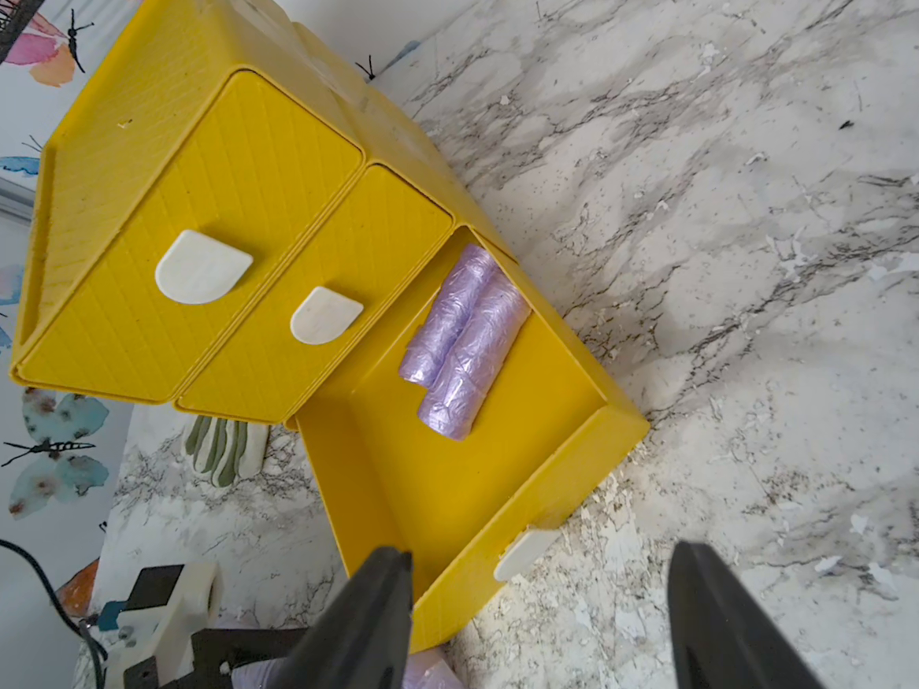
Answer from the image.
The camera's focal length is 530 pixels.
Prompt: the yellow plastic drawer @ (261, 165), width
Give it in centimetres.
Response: 6.8 centimetres

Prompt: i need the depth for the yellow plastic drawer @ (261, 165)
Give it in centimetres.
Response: 24.7 centimetres

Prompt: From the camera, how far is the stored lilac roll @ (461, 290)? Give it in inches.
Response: 14.5 inches

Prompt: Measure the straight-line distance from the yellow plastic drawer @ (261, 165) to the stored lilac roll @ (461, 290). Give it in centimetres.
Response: 15.5 centimetres

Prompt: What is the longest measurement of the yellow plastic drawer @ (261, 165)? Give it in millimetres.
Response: 182 millimetres

